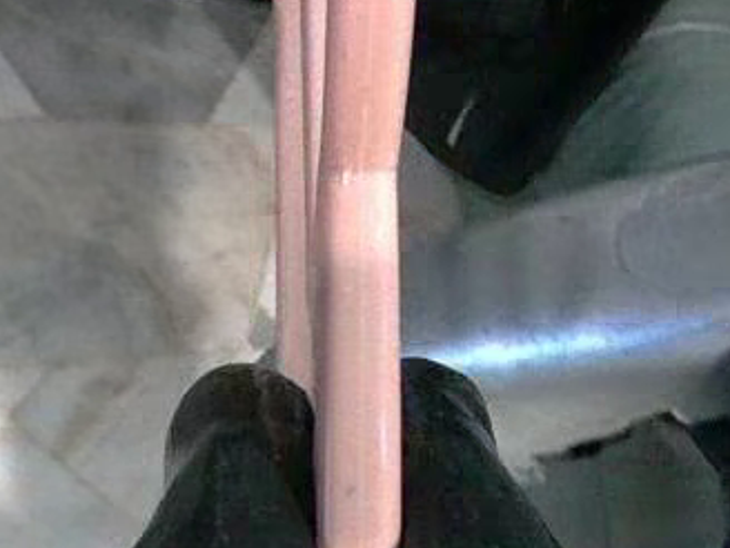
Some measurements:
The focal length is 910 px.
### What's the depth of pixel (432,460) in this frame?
7.0 cm

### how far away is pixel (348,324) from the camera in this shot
7.0 cm

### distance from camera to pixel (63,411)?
83.0 cm

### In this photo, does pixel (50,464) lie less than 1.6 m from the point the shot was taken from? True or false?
True

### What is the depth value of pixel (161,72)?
111.0 cm

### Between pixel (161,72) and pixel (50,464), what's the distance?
52.5 cm

